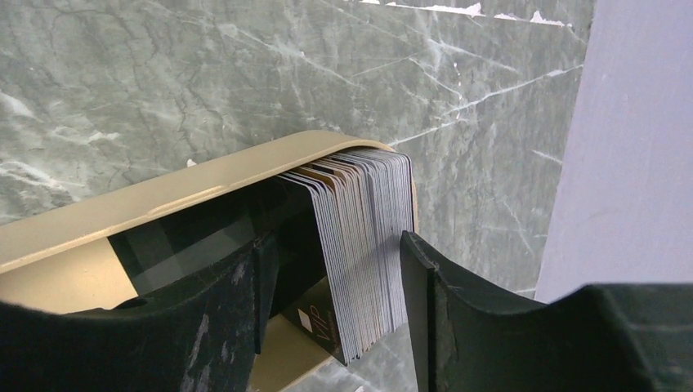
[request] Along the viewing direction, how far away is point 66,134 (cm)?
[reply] 12.2 cm
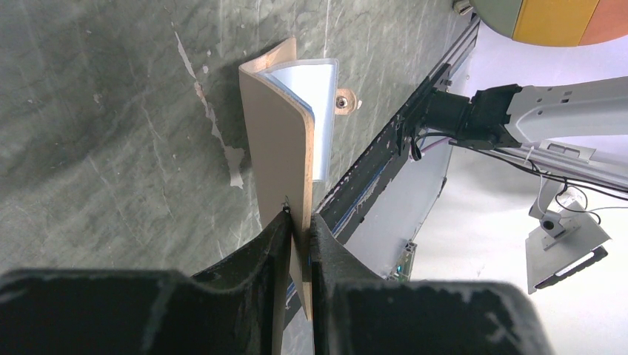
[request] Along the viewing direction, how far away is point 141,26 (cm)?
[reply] 14.4 cm
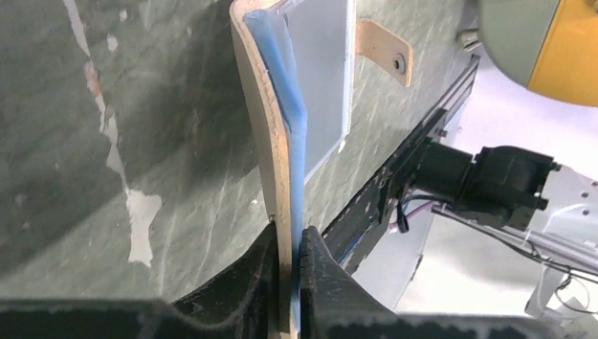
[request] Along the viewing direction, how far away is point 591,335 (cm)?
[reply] 74.0 cm
